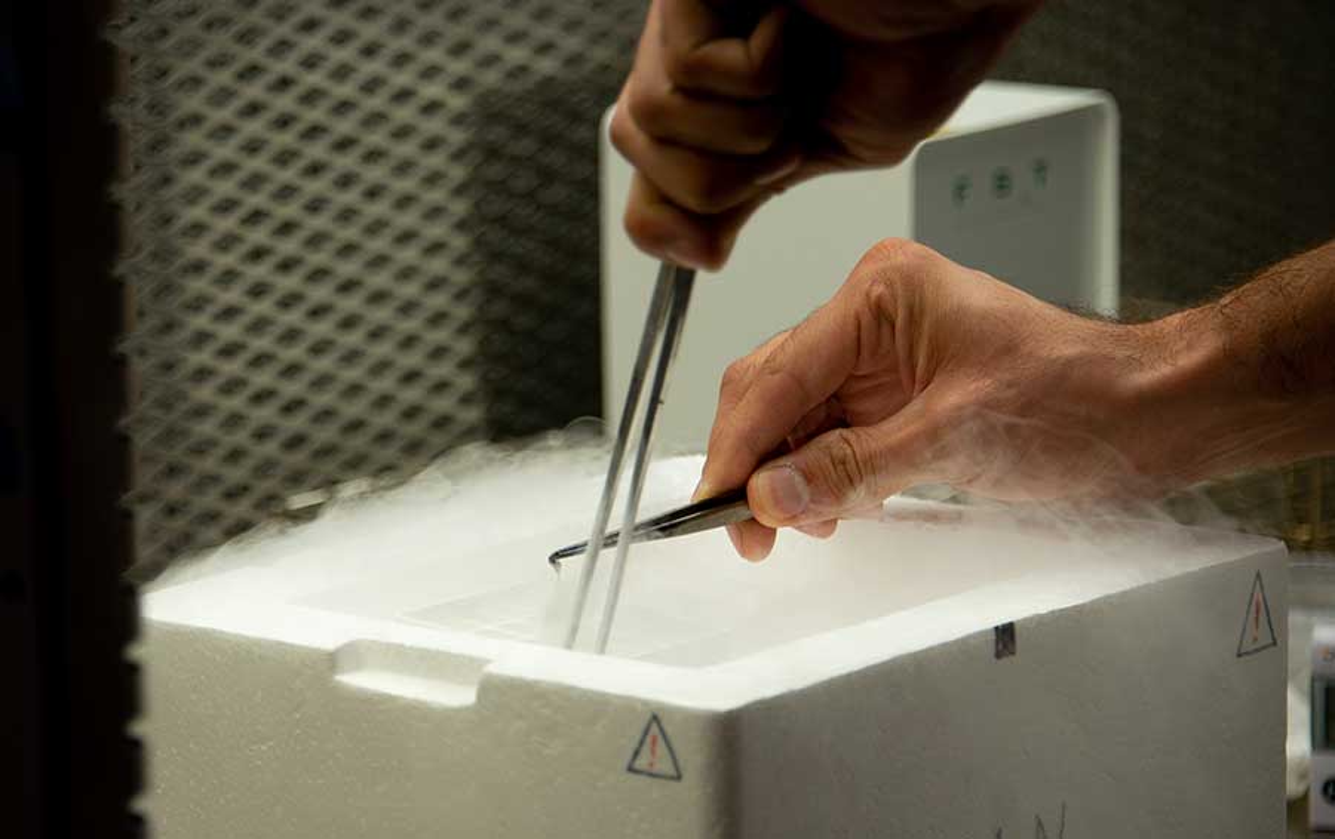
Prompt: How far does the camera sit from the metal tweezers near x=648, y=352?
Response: about 36.7 inches

